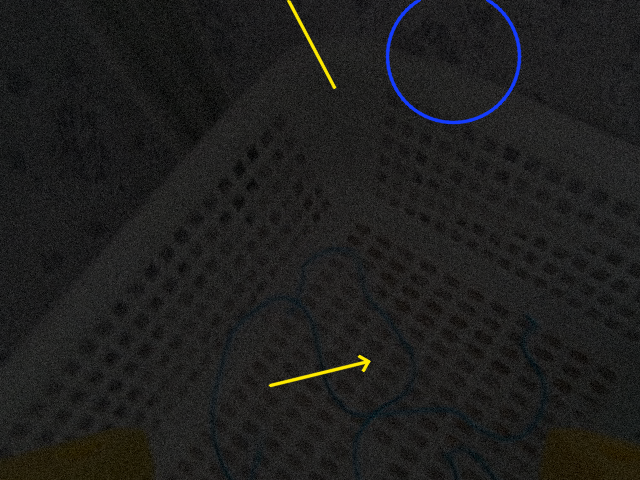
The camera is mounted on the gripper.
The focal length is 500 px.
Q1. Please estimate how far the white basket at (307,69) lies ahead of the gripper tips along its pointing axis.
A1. around 0.18 m

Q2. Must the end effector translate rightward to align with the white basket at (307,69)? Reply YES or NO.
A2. NO

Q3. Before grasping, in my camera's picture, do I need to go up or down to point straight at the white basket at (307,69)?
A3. up

